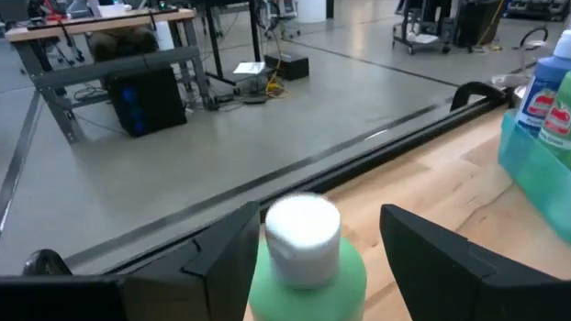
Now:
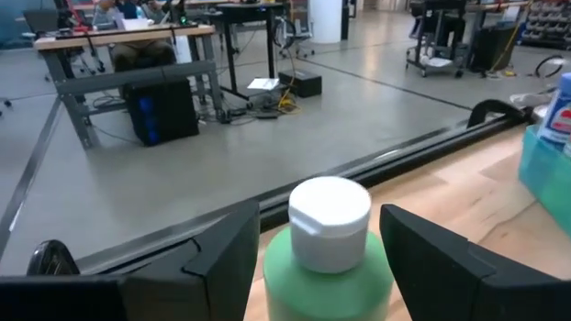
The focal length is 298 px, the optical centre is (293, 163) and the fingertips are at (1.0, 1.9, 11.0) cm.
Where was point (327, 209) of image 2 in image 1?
[302, 229]
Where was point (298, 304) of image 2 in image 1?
[279, 317]
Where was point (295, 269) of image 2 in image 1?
[274, 287]
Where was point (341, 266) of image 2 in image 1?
[315, 282]
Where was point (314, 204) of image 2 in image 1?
[291, 225]
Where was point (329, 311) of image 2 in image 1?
out of view
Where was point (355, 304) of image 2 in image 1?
[331, 313]
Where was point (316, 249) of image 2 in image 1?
[291, 270]
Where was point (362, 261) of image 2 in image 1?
[335, 277]
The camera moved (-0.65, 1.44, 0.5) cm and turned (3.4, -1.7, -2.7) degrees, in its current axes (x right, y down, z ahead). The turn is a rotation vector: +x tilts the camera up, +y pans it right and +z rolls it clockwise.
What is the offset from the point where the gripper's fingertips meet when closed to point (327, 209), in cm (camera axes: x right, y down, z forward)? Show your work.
In image 1: (302, 229)
Lens distortion: small
With the camera's turn undone = (302, 229) rotated by (-3.4, 1.7, 2.7) degrees = (307, 248)
Disparity in y = 248 - 209 = 39 px
Pixels from centre = 248 - 163 = 85 px
Depth = (focal length * move down - pixels from centre * move ahead) / disparity = (298 * 1.44 - 85 * 0.5) / 39 = (429.12 - 42.5) / 39 = 386.62 / 39 = 9.9 cm
Right of the camera = (x - centre x) * depth / focal length = (327 - 293) * 9.9 / 298 = 1.1 cm
Down from the camera = (y - centre y) * depth / focal length = (209 - 163) * 9.9 / 298 = 1.5 cm
Offset = (right, down, depth) - fingertips = (1.1, 1.5, 9.9) - (1.0, 1.9, 11.0) = (0.1, -0.4, -1.1) cm
Is that point where the fingertips would close? yes
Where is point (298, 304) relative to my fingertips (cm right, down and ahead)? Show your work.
In image 1: (279, 317)
Lens distortion: small
With the camera's turn undone = (279, 317) rotated by (-3.4, 1.7, 2.7) degrees = (280, 339)
Disparity in y = 339 - 304 = 35 px
Pixels from centre = 339 - 163 = 176 px
Depth = (focal length * move down - pixels from centre * move ahead) / disparity = (298 * 1.44 - 176 * 0.5) / 35 = (429.12 - 88) / 35 = 341.12 / 35 = 9.7 cm
Right of the camera = (x - centre x) * depth / focal length = (298 - 293) * 9.7 / 298 = 0.2 cm
Down from the camera = (y - centre y) * depth / focal length = (304 - 163) * 9.7 / 298 = 4.6 cm
Offset = (right, down, depth) - fingertips = (0.2, 4.6, 9.7) - (1.0, 1.9, 11.0) = (-0.8, 2.7, -1.3) cm
Is that point where the fingertips would close? no
